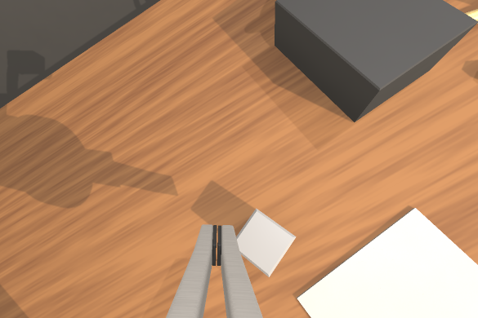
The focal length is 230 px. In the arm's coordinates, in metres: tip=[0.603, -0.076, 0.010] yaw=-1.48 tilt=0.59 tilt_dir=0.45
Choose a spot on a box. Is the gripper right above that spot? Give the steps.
Box: pixel (364, 33)
Where the gripper would land: (230, 232)
Offset right in the image ≈ 0.091 m
Offset up in the image ≈ 0.123 m
Image right, in the arm's axes = (cos(yaw), sin(yaw)) = (cos(-1.48), sin(-1.48)) = (0.091, -0.996)
Image up, in the arm's axes = (-sin(yaw), cos(yaw)) = (0.996, 0.091)
Move = offset right × image right + offset up × image up = 0.091 × (0.091, -0.996) + 0.123 × (0.996, 0.091) = (0.131, -0.079) m
Goal = tip + move = (0.603, -0.076) + (0.131, -0.079) = (0.734, -0.155) m
Length of the move = √(0.131² + (-0.079)²) = 0.153 m
Lined up (within 0.02 m)? 0.153 ≥ 0.02, so no
